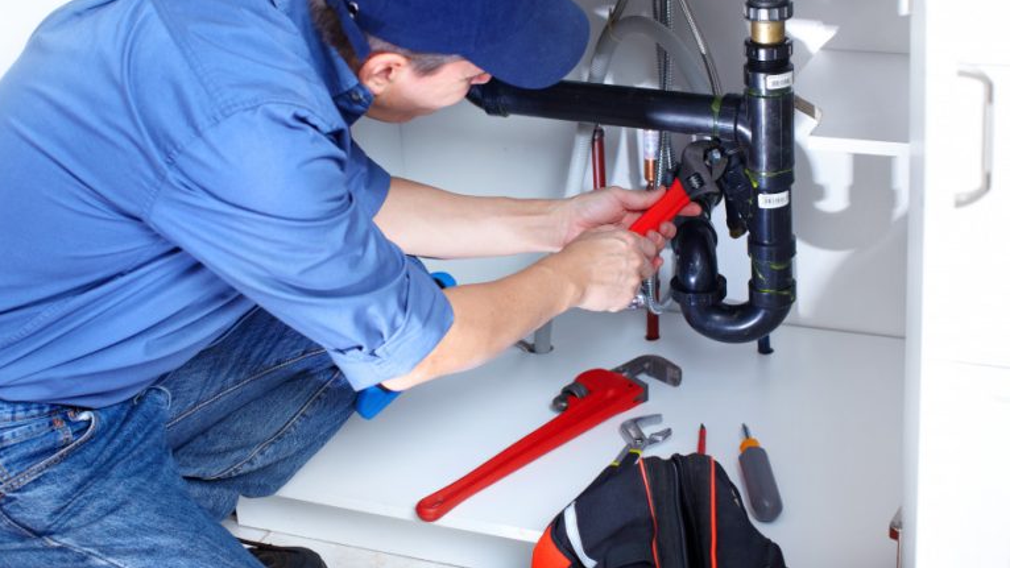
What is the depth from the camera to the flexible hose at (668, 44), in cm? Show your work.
Edges: (613, 27), (710, 87)
Physical size across the view ≈ 13.6 cm
Size in pixels = √((710 - 613)² + (87 - 27)²) = 114 px
Focal length ≈ 1360 px
Depth = focal length × physical size / size in pixels = 1360 × 13.6 / 114 = 162.2 cm
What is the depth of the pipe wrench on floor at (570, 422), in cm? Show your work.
Edges: (414, 508), (674, 362)
Physical size across the view ≈ 36.8 cm
Size in pixels = √((674 - 414)² + (508 - 362)²) = 298 px
Depth = focal length × physical size / size in pixels = 1360 × 36.8 / 298 = 167.9 cm
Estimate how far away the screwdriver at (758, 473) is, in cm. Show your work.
Edges: (744, 424), (770, 523)
Physical size across the view ≈ 11.5 cm
Size in pixels = √((770 - 744)² + (523 - 424)²) = 102 px
Depth = focal length × physical size / size in pixels = 1360 × 11.5 / 102 = 153.3 cm
